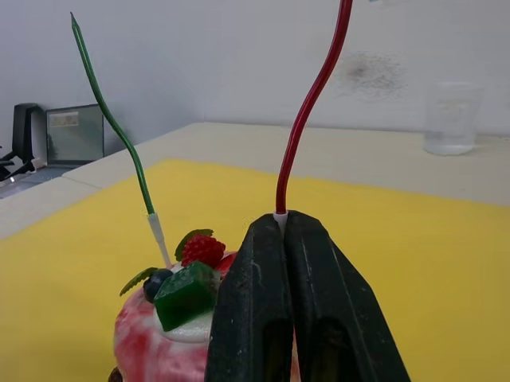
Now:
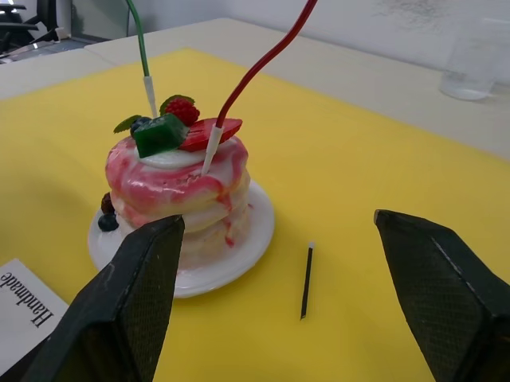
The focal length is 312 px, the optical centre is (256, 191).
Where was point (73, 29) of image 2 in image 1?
[49, 157]
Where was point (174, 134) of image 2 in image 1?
[207, 290]
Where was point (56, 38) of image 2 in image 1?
[32, 168]
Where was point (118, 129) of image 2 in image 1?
[126, 288]
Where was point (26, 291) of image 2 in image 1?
out of view
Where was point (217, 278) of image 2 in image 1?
out of view
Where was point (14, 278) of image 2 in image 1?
out of view
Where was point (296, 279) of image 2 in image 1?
out of view
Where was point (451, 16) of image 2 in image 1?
[410, 85]
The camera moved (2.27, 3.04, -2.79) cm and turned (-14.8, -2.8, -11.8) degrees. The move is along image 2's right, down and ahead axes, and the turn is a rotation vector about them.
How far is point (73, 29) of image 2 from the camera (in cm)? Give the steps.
Same point in image 1: (49, 157)
Lens distortion: small
Corrected for the turn = (49, 157) rotated by (14.8, 2.8, 11.8) degrees = (75, 30)
Parallax in x = 75 - 73 = 2 px, too small to triangulate
Estimated depth ≈ 105.5 cm
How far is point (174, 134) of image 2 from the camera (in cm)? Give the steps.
Same point in image 1: (207, 290)
Lens distortion: small
Corrected for the turn = (207, 290) rotated by (14.8, 2.8, 11.8) degrees = (214, 197)
Parallax in y = 197 - 134 = 63 px
Pixels from centre = 197 - 191 = 6 px
Depth = (focal length · move down - pixels from centre · move ahead) / parallax = (312 · 3.04 - 6 · (-2.79)) / 63 = (948.48 - (-16.74)) / 63 = 965.22 / 63 = 15.3 cm
